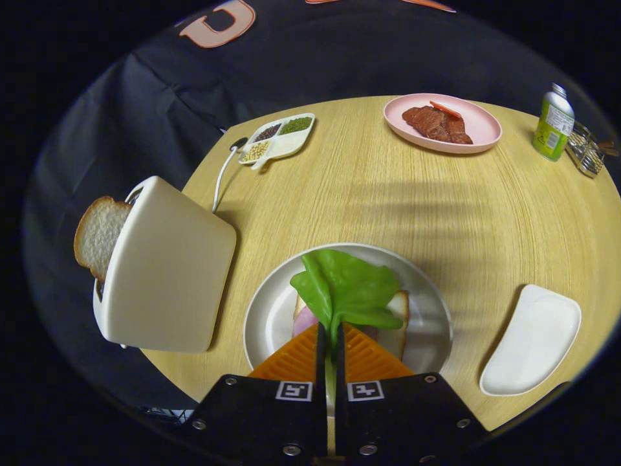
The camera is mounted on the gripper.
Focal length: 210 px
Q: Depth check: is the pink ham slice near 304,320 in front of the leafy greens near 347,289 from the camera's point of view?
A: no
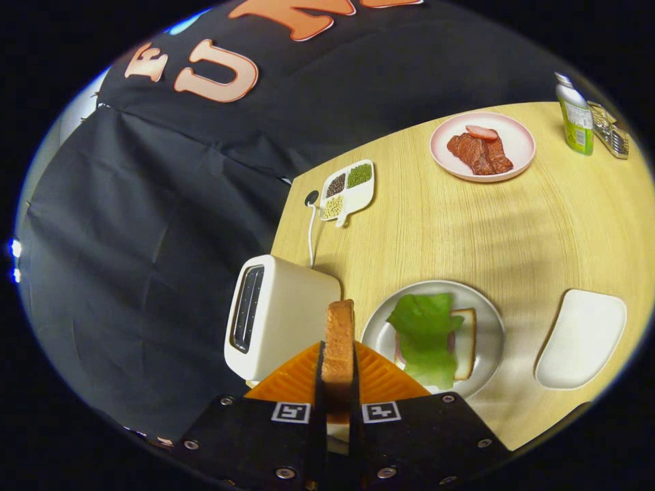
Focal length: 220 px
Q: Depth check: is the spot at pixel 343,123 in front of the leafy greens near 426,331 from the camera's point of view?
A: no
